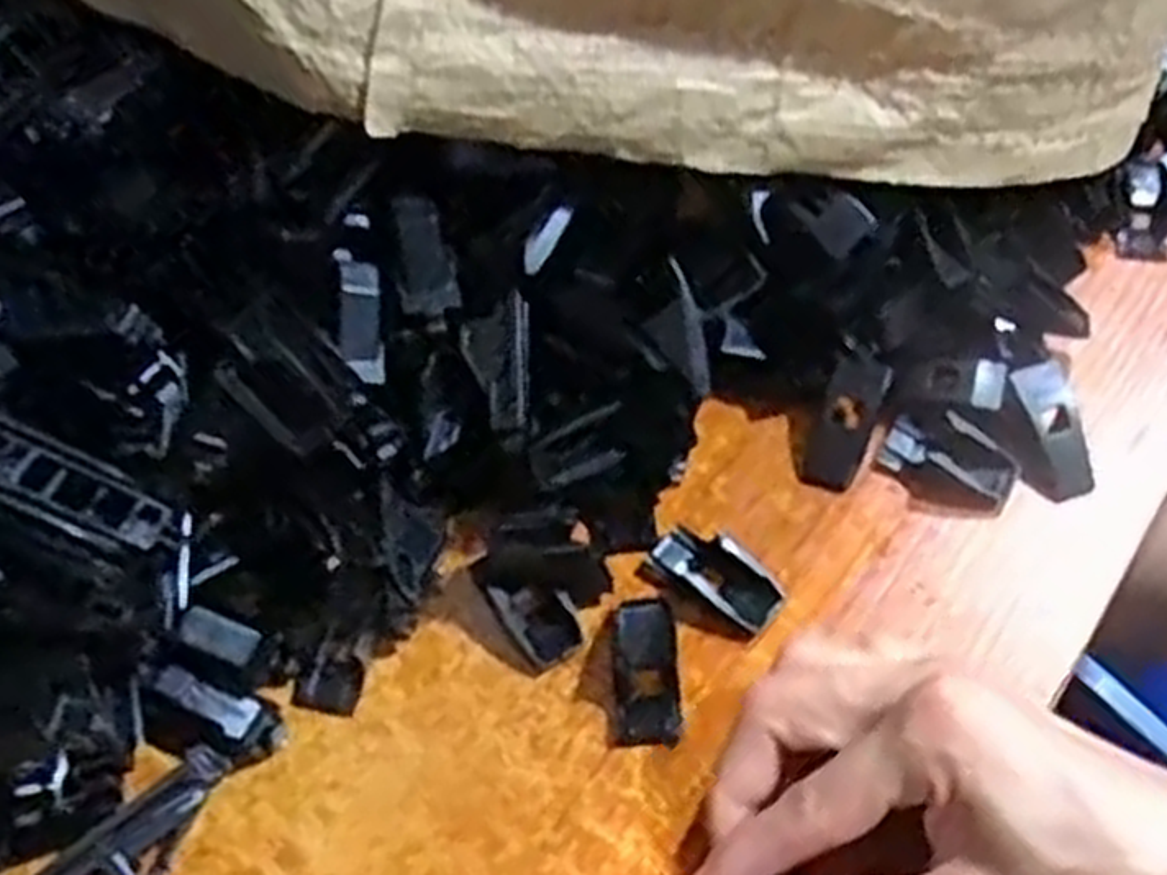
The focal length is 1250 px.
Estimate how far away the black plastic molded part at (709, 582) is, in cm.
36.5
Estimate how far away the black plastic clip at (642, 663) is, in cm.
35.4
